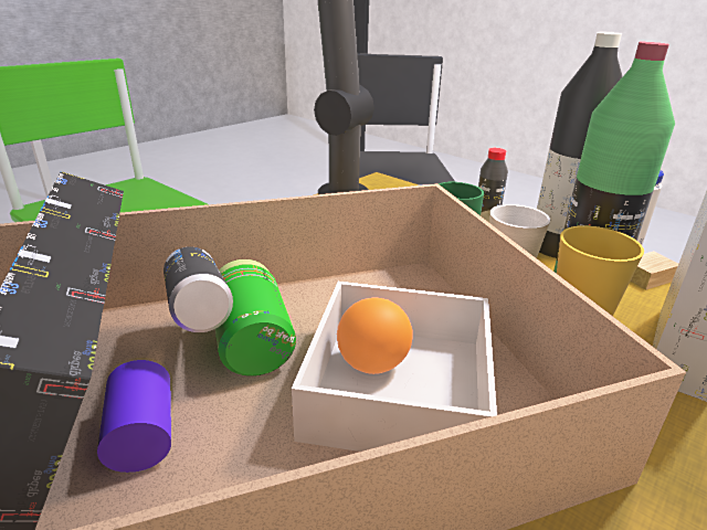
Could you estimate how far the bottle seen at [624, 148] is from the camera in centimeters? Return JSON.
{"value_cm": 54}
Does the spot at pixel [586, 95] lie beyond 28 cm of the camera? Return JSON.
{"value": true}
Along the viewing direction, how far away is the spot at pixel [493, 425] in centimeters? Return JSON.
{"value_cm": 31}
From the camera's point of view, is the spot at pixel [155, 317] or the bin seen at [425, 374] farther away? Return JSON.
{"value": "spot at pixel [155, 317]"}
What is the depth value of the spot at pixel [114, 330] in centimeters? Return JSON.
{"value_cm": 58}
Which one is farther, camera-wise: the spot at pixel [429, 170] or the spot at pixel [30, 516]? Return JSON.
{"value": "spot at pixel [429, 170]"}
